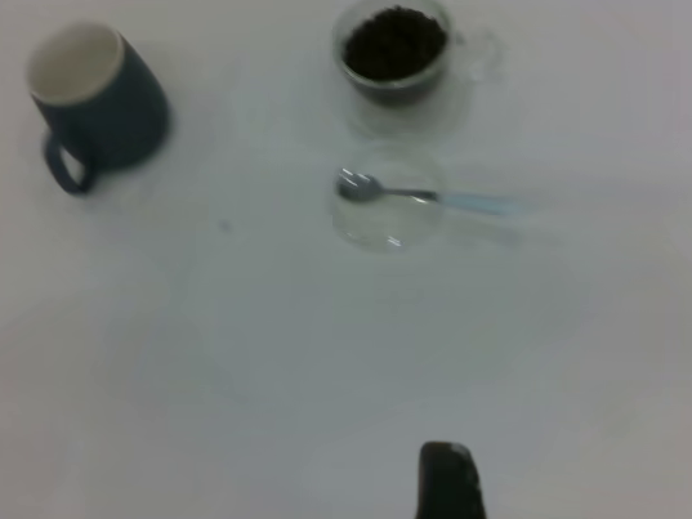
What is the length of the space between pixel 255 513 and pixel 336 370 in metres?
0.105

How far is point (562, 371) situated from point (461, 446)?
79mm

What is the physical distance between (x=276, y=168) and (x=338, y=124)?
5.9 cm

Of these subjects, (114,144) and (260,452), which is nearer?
(260,452)

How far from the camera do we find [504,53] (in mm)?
617

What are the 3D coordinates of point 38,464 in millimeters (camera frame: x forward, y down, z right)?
(532, 141, -211)

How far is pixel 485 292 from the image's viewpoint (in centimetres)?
52.9

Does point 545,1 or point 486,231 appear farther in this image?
point 545,1

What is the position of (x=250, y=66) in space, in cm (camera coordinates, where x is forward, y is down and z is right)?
(65.6, -16.1, -7.9)

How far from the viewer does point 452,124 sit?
0.596m

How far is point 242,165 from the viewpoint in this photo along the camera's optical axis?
61.2 centimetres

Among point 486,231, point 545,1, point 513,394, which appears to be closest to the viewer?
point 513,394

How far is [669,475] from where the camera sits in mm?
458

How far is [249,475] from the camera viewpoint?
50.2 cm

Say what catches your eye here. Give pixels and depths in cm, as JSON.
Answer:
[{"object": "lid", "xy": [387, 211], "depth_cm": 57.2}]

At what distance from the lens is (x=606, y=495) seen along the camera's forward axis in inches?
18.08

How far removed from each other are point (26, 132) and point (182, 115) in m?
0.139

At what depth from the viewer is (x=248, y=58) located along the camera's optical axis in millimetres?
661
